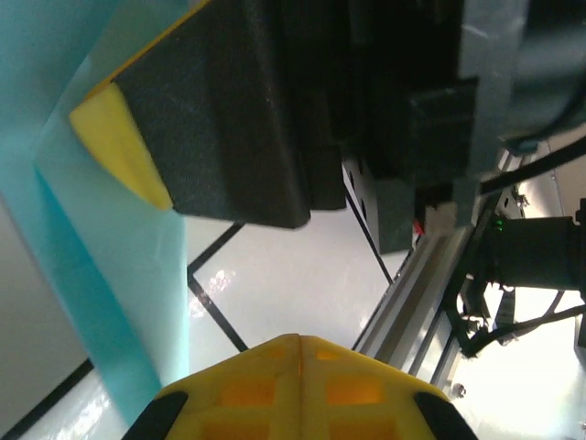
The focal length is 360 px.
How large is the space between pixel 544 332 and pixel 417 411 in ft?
1.72

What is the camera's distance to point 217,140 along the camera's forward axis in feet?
0.27

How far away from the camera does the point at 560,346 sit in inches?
20.71

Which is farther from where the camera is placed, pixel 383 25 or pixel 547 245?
pixel 547 245

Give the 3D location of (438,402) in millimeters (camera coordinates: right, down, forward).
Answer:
(25, 31, 61)

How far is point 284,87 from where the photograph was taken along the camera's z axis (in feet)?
0.26

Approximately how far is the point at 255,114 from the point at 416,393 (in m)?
0.06

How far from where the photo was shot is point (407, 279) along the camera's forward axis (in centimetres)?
24.5

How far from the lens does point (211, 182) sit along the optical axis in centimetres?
9.0

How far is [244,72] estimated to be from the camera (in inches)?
2.90

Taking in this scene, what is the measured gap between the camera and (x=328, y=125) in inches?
3.42

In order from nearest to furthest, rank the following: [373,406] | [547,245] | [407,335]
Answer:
[373,406] → [407,335] → [547,245]

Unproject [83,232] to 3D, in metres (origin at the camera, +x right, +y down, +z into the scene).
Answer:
(-0.065, 0.003, 0.113)

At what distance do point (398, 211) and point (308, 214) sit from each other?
0.082 ft

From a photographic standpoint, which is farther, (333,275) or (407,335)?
(407,335)

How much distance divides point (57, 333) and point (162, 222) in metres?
0.05

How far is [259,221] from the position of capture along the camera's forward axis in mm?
97
